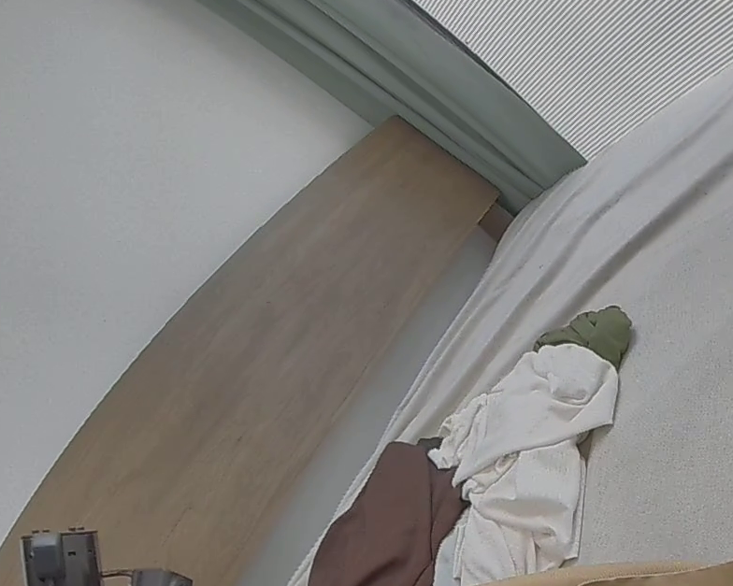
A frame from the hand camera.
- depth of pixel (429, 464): 54.9 cm.
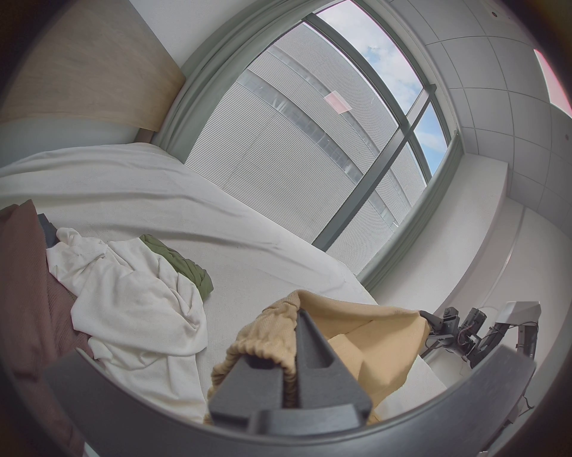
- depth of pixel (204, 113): 73.4 cm.
